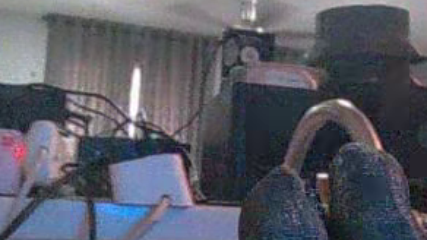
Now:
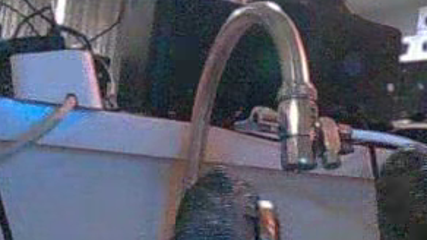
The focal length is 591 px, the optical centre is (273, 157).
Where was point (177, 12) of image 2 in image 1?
[252, 104]
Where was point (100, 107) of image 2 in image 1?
[191, 204]
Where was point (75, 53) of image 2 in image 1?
[166, 157]
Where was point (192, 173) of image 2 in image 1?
out of view
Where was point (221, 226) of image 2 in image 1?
on the gripper
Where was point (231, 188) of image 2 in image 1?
on the gripper
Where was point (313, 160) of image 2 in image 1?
out of view
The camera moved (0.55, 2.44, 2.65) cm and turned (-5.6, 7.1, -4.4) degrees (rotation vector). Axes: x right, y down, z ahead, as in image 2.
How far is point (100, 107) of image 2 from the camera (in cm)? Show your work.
In image 1: (191, 204)
Lens distortion: small
With the camera's turn undone = (191, 204) rotated by (5.6, -7.1, 4.4) degrees = (114, 137)
Shift in y = 137 - 107 = 30 px
Pixels from centre = 137 - 157 = -20 px
Depth = (focal length * move down - pixels from centre * move ahead) / shift = (591 * 2.44 - (-20) * 2.65) / 30 = (1442.04 - (-53)) / 30 = 1495.04 / 30 = 49.8 cm
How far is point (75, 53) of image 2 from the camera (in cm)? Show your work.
In image 1: (166, 157)
Lens distortion: small
With the camera's turn undone = (166, 157) rotated by (5.6, -7.1, 4.4) degrees = (90, 87)
Shift in y = 87 - 53 = 34 px
Pixels from centre = 87 - 157 = -70 px
Depth = (focal length * move down - pixels from centre * move ahead) / shift = (591 * 2.44 - (-70) * 2.65) / 34 = (1442.04 - (-185.5)) / 34 = 1627.54 / 34 = 47.9 cm
